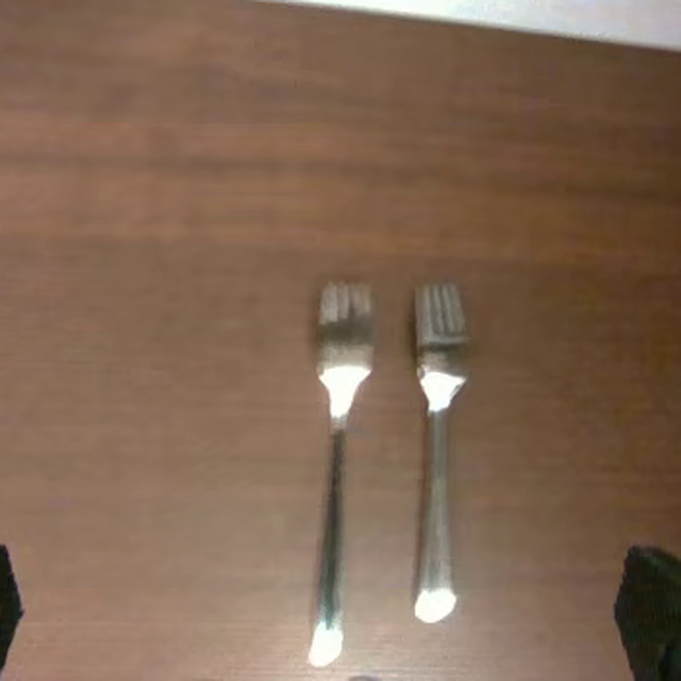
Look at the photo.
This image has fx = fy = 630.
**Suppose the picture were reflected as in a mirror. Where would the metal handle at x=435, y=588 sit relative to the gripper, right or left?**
left

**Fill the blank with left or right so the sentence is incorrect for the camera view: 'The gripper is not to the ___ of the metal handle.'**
left

